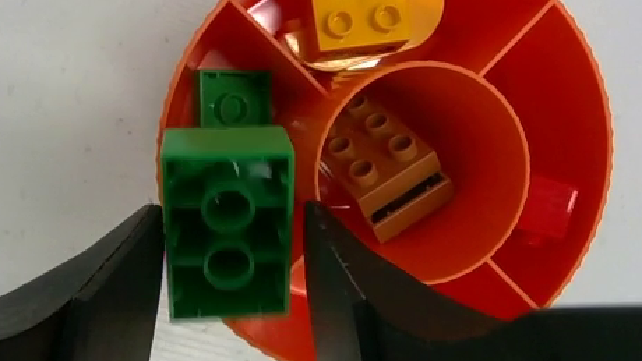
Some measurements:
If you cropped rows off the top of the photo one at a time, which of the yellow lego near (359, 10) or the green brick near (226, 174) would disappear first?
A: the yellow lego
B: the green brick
A: the yellow lego
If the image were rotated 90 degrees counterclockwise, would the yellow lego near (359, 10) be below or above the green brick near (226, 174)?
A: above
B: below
A: above
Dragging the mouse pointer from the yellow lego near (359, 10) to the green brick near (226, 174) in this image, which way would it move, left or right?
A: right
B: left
B: left
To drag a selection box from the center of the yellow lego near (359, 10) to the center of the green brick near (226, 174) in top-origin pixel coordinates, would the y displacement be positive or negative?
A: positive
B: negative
A: positive
